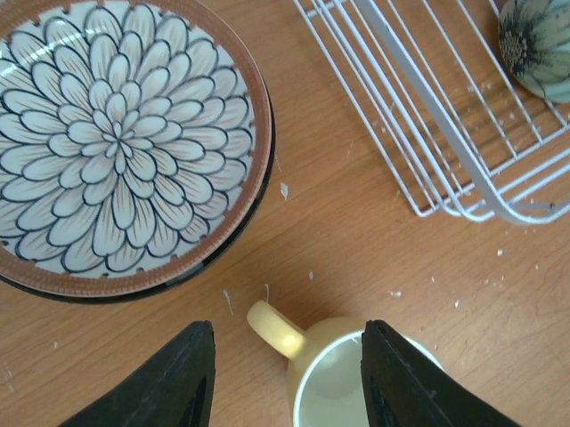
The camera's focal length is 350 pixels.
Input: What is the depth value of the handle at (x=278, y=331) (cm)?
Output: 17.6 cm.
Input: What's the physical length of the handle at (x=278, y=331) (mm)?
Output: 34 mm.
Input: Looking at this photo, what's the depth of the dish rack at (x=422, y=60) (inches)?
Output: 12.2 in.
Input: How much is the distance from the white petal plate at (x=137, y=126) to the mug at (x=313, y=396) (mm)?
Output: 232 mm.
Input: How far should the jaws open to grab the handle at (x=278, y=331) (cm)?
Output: 1.5 cm.
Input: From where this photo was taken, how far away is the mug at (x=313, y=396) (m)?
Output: 0.256 m.
